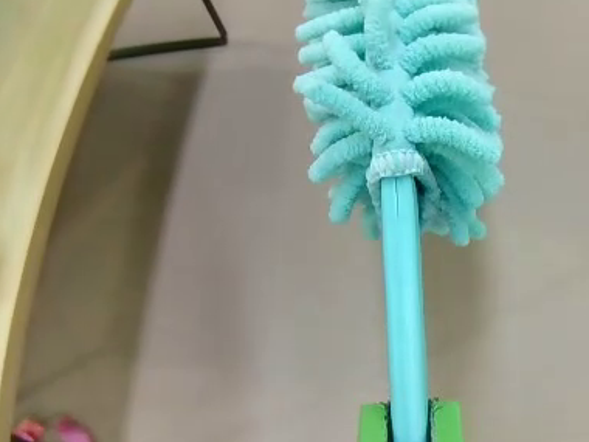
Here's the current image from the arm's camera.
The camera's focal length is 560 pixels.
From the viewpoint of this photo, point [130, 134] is 20.6 inches away.
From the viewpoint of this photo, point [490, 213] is 15.7 inches away.
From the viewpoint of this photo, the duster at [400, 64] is 5.6 inches away.
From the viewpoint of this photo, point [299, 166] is 18.0 inches away.
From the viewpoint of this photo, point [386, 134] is 5.4 inches away.
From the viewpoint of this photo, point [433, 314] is 15.0 inches away.
